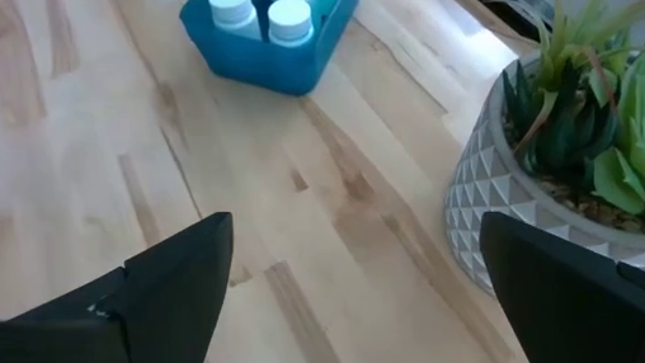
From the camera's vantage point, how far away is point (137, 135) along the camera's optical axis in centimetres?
37.1

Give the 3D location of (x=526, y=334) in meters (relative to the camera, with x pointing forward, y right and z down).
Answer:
(0.089, 0.044, 0.033)

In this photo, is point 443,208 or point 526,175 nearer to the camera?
point 526,175

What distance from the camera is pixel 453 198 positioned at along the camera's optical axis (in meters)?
0.28

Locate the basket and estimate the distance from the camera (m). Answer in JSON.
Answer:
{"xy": [286, 46], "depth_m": 0.331}

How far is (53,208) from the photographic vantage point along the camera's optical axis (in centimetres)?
33.7

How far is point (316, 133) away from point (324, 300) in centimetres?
14.4

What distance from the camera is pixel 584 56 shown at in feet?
0.58

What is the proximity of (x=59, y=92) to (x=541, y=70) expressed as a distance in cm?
42.0

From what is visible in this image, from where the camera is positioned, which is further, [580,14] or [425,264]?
[425,264]

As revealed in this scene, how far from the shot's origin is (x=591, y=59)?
0.504 ft

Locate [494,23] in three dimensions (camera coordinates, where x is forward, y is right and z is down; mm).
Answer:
(427, 183, -168)

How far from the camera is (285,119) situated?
1.226 feet

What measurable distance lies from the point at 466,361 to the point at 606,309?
23.0 centimetres

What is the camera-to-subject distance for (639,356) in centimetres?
6.2

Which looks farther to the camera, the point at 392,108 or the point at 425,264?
the point at 392,108

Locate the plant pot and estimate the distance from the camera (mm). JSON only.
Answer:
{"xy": [533, 211], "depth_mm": 195}

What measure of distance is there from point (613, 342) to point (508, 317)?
31 mm

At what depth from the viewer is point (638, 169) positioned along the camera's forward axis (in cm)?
16.7
